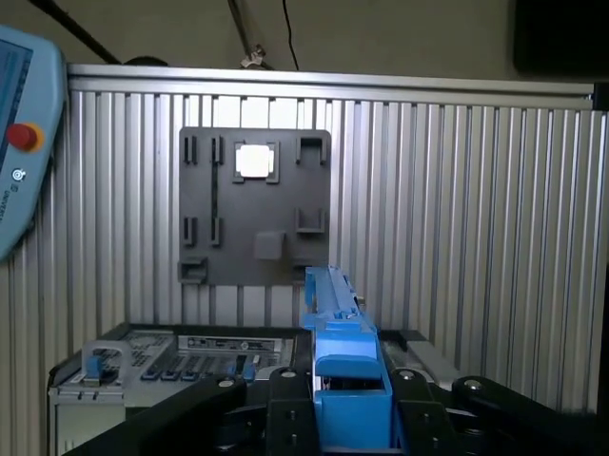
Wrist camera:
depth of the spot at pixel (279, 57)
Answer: 129.9 centimetres.
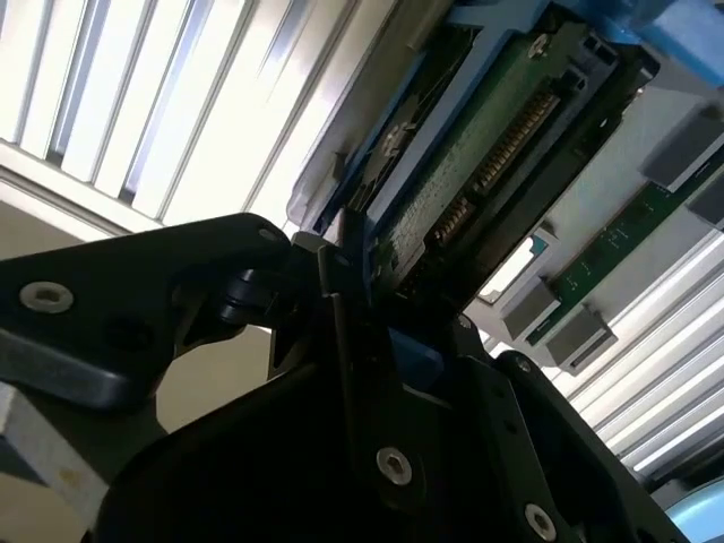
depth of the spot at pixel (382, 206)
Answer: 14.3 centimetres.
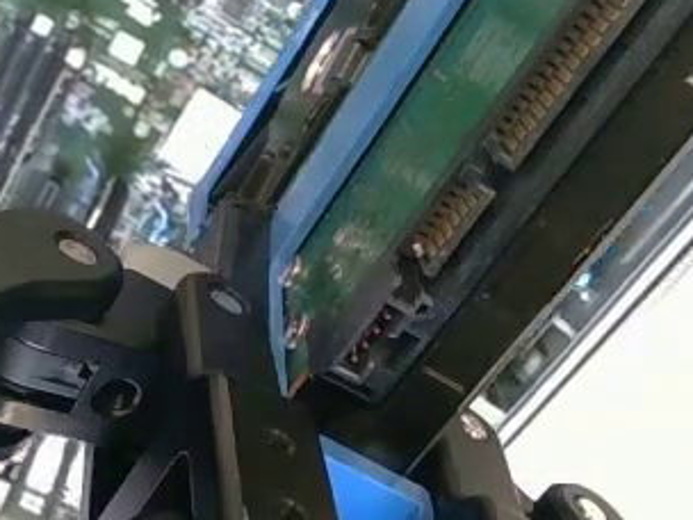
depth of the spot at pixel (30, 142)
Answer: 47.0 centimetres.
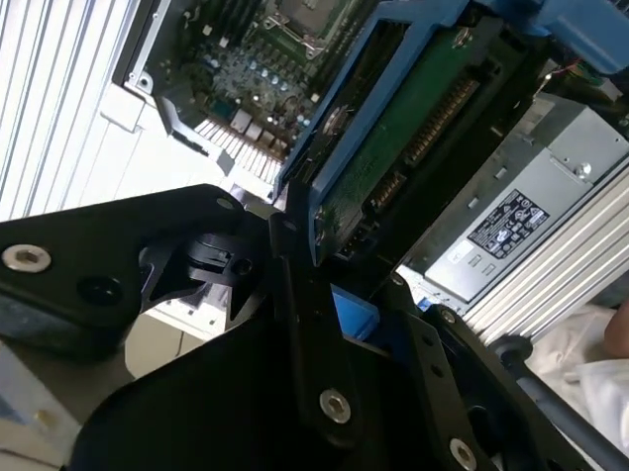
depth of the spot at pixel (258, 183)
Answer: 36.3 centimetres.
